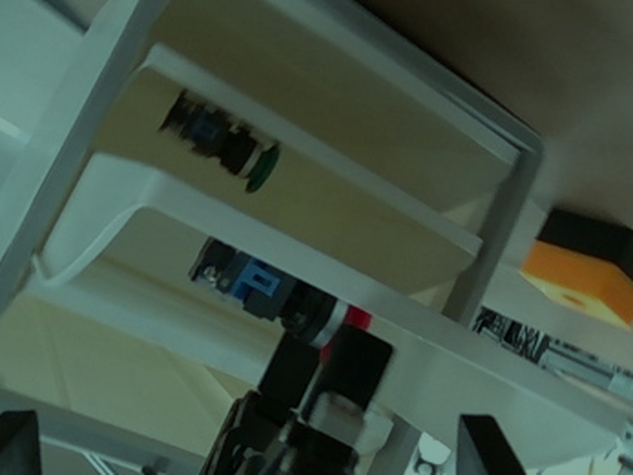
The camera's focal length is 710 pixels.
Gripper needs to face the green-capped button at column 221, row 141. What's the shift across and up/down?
36 mm left and 63 mm up

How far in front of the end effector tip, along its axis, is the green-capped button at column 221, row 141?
approx. 304 mm

